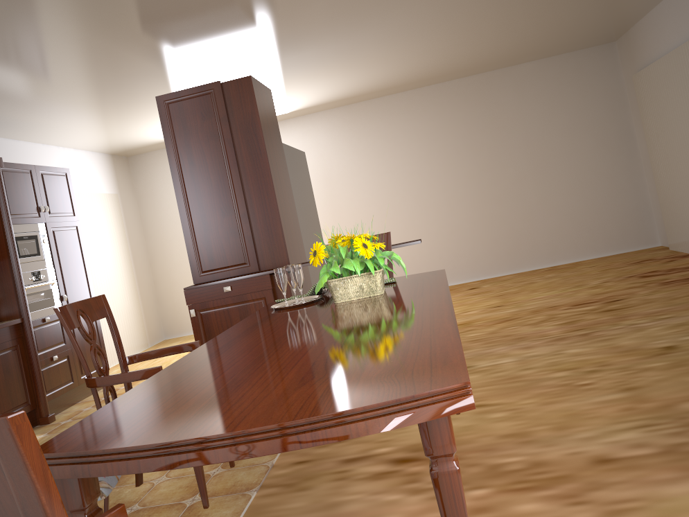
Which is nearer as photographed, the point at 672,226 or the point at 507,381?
the point at 507,381

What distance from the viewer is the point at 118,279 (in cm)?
725

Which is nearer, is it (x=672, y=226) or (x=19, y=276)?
(x=19, y=276)

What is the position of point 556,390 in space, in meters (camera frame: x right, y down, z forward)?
(1.05, 0.65, 3.09)

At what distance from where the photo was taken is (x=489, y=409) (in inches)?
119

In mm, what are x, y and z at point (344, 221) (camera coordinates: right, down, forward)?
(-5, -468, 7681)

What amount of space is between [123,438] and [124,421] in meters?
0.11

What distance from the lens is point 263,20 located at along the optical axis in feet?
13.0

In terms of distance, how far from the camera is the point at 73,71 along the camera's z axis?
13.7ft

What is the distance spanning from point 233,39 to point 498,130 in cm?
407

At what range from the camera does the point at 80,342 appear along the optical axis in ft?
17.5

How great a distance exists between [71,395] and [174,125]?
244cm

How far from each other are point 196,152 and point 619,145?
203 inches

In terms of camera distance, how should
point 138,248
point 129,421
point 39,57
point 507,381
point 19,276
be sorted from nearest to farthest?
1. point 129,421
2. point 507,381
3. point 39,57
4. point 19,276
5. point 138,248

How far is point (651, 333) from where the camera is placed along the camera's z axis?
3.72 meters

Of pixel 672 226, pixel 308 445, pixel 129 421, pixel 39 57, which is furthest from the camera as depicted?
pixel 672 226

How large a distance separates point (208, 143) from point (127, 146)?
133 inches

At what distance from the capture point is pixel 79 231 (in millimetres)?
5596

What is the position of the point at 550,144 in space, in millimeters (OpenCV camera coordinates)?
(2458, -1363, 7256)

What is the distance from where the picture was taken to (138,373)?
203cm

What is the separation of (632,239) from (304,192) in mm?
4178

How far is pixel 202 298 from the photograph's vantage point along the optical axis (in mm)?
4300
